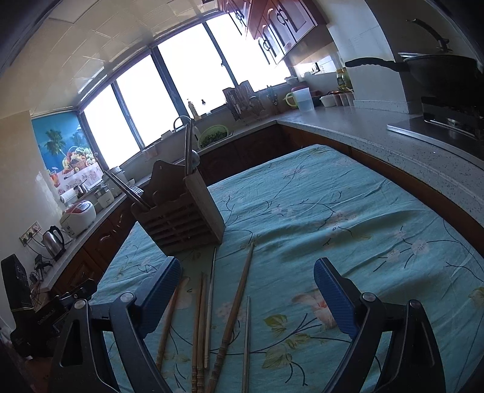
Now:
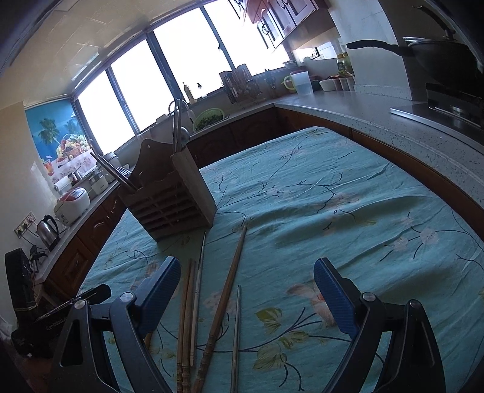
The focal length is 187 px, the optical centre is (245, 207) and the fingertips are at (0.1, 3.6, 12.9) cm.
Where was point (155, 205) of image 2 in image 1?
[167, 223]
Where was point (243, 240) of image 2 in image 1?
[251, 255]
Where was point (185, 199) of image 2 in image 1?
[196, 218]
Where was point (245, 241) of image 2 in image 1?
[253, 257]
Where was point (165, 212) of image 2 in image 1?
[177, 229]
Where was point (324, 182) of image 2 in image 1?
[325, 201]
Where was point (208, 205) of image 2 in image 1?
[217, 223]
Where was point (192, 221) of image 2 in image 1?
[203, 238]
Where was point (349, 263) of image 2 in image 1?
[346, 274]
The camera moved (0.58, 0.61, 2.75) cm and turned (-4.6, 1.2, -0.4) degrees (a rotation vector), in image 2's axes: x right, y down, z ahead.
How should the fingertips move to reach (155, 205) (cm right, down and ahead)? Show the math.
Match in image 1: (167, 223)
Lens distortion: small
Without the rotation = (167, 223) rotated by (4.6, -1.2, 0.4) degrees = (163, 207)
Shift in x = 163 - 155 = 8 px, too small to triangulate
Depth: about 30.1 cm
Right of the camera: about -15.9 cm
Down from the camera: about -0.3 cm
From the fingertips = (right, down, depth) - fingertips = (-15.9, -0.3, 30.1) - (0.1, 3.6, 12.9) = (-16.0, -3.9, 17.2) cm
If I closed now, would that point be between the fingertips? no
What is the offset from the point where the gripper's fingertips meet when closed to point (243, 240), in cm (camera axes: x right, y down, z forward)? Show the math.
Match in image 1: (251, 255)
Lens distortion: small
Without the rotation = (251, 255) rotated by (4.6, -1.2, 0.4) degrees = (247, 239)
Shift in x = 247 - 243 = 4 px, too small to triangulate
Depth: about 26.2 cm
Right of the camera = (x - centre x) * depth / focal length = (243 - 245) * 26.2 / 187 = -0.3 cm
Down from the camera = (y - centre y) * depth / focal length = (240 - 207) * 26.2 / 187 = 4.6 cm
From the fingertips = (right, down, depth) - fingertips = (-0.3, 4.6, 26.2) - (0.1, 3.6, 12.9) = (-0.4, 1.0, 13.3) cm
If I closed now, would that point be between the fingertips? no
